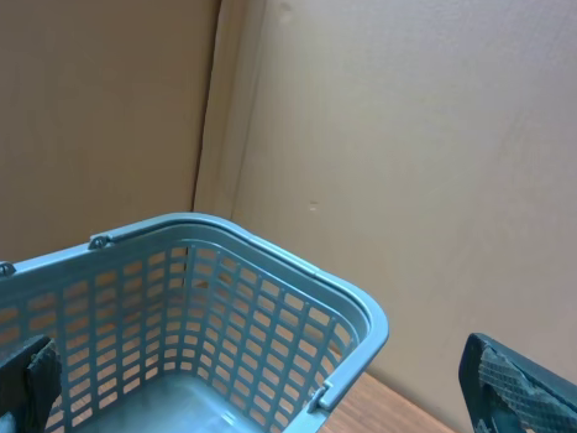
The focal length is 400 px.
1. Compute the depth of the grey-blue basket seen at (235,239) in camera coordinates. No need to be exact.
51 cm
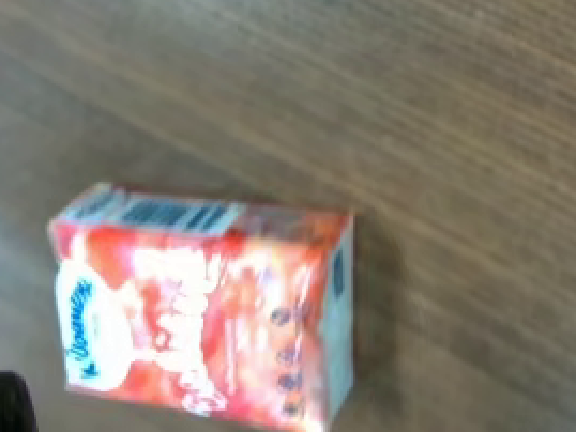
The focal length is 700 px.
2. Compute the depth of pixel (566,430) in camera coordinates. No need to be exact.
18 cm
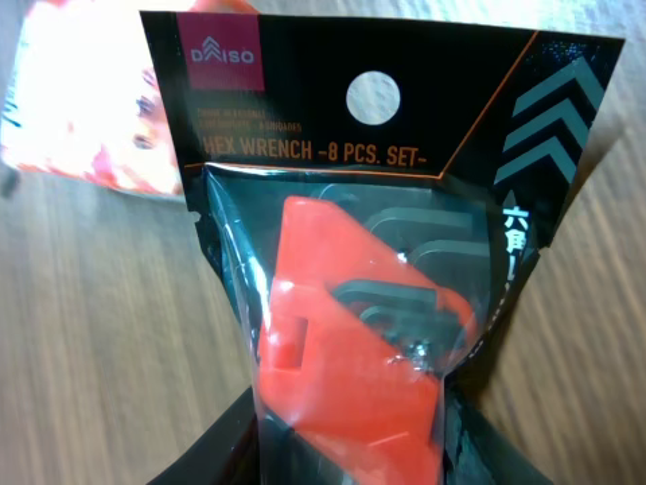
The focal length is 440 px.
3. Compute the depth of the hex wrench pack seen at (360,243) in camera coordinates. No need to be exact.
9 cm
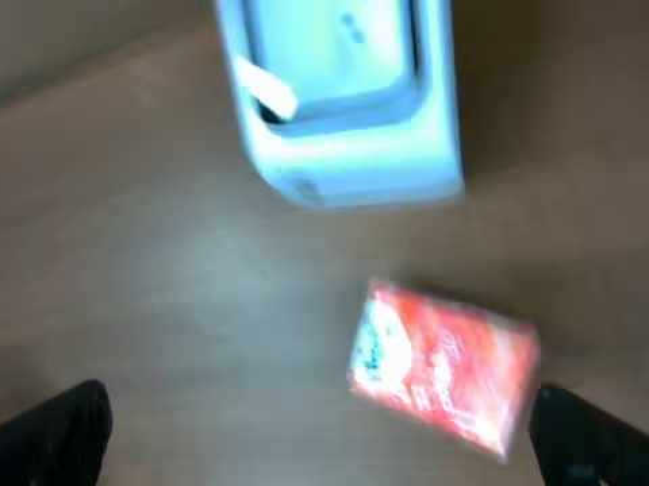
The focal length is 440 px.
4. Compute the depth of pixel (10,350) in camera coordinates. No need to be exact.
35 cm
